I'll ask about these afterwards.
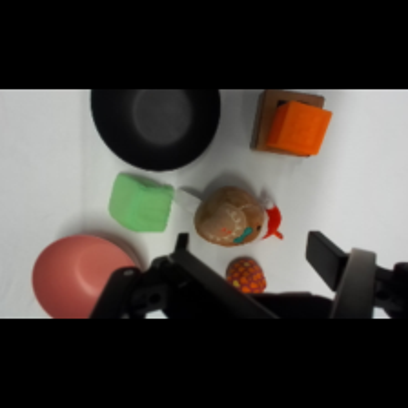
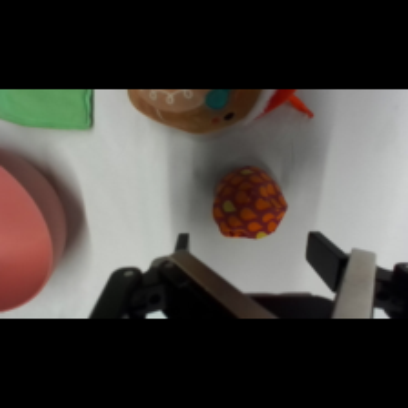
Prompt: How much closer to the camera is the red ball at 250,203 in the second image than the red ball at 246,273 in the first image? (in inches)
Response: 7.5 inches

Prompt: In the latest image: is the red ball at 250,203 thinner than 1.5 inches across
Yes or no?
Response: no

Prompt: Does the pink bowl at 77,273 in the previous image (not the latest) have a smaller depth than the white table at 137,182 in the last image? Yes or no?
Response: no

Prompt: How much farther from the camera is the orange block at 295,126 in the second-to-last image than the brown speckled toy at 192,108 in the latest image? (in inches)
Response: 5.4 inches

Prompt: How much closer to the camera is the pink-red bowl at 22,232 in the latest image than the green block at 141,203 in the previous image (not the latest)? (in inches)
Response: 3.7 inches

